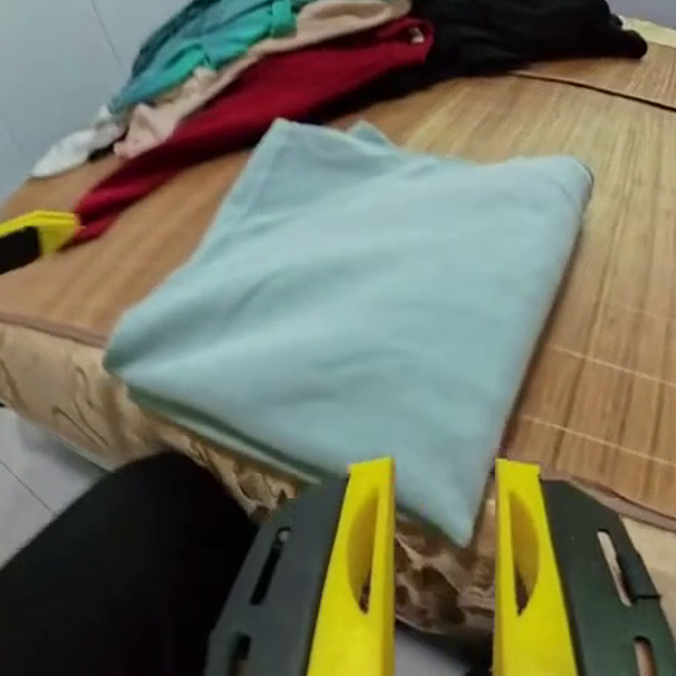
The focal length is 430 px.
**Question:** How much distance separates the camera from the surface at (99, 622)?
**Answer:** 30.5 cm

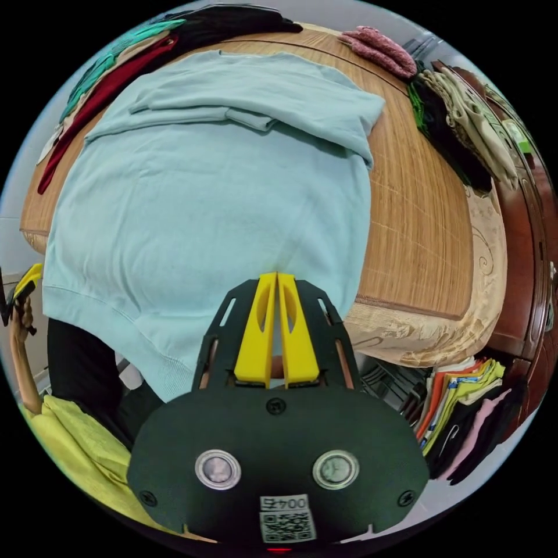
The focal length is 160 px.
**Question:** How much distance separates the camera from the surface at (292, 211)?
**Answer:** 22.9 cm

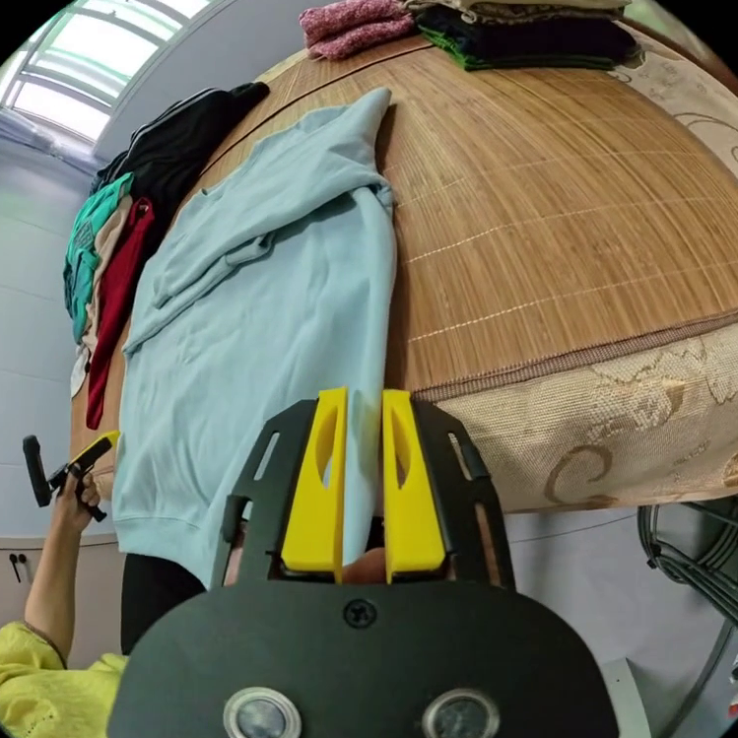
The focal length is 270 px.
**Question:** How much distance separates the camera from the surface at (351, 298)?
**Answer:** 27.0 cm

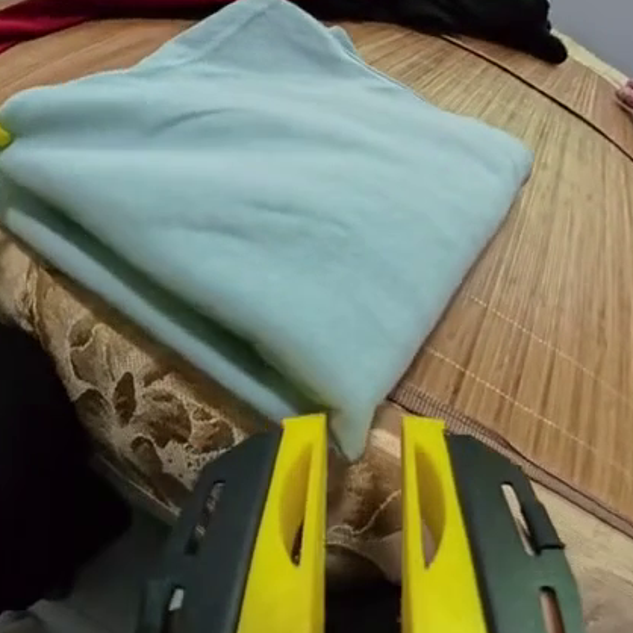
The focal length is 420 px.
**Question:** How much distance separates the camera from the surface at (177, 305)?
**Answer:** 27.3 cm

